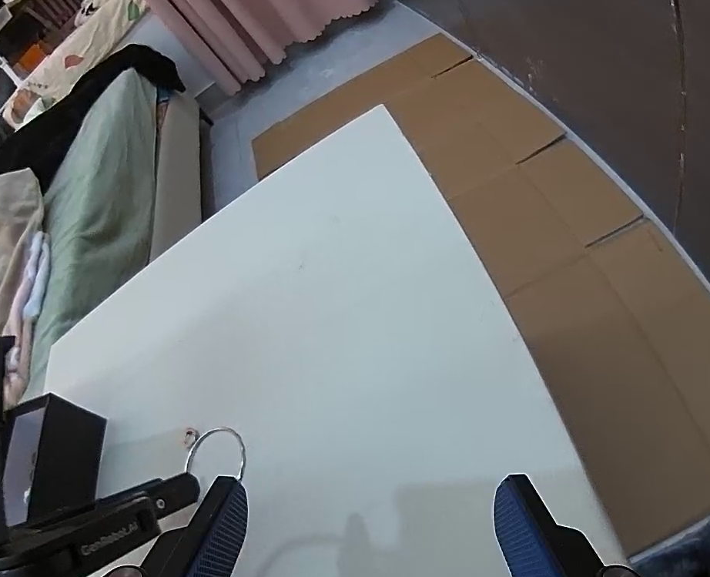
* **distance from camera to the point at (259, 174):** 1.31 metres.
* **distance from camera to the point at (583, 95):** 0.72 metres.
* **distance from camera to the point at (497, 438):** 0.19 metres.
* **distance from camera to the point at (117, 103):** 1.02 metres.
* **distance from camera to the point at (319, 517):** 0.21 metres.
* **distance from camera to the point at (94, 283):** 0.63 metres.
